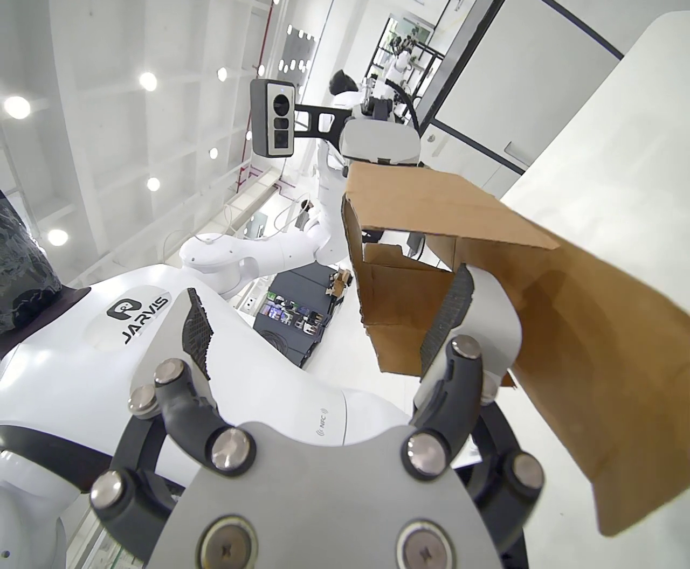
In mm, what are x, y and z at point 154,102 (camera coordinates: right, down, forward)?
(-2899, -2858, 4030)

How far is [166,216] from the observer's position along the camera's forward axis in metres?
5.27

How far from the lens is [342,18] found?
5330mm

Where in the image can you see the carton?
(540, 280)

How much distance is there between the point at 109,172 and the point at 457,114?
16.453 feet

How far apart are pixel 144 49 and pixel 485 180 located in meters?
5.10

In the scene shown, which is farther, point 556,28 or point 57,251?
point 57,251

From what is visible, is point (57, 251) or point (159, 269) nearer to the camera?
point (159, 269)

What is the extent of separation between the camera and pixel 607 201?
34.5cm

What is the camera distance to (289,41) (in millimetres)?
5742

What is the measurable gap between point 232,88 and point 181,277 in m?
6.74

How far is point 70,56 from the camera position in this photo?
101.40 inches

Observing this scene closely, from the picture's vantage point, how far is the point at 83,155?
3.19m

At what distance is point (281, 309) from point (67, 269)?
3.36 metres

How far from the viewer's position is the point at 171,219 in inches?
215.42

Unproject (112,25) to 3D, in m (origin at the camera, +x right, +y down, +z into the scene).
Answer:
(-2.775, -3.209, 2.896)

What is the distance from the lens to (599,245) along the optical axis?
0.34 metres

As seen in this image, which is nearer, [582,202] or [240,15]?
[582,202]
